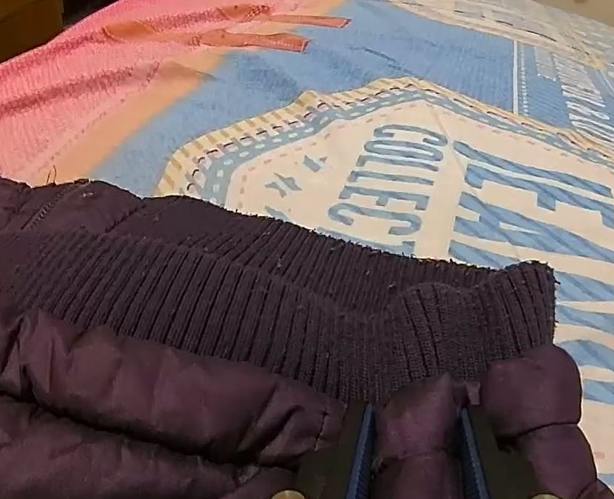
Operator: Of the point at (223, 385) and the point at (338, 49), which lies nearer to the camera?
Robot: The point at (223, 385)
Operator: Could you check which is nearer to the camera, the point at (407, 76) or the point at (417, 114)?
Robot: The point at (417, 114)
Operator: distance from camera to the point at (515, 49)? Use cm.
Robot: 46.8 cm
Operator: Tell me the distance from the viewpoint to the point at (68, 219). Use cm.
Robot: 16.7 cm
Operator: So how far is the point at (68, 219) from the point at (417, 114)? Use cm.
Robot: 23.1 cm
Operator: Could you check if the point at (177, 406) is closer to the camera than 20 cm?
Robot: Yes
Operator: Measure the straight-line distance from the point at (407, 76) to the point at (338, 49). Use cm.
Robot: 9.1 cm
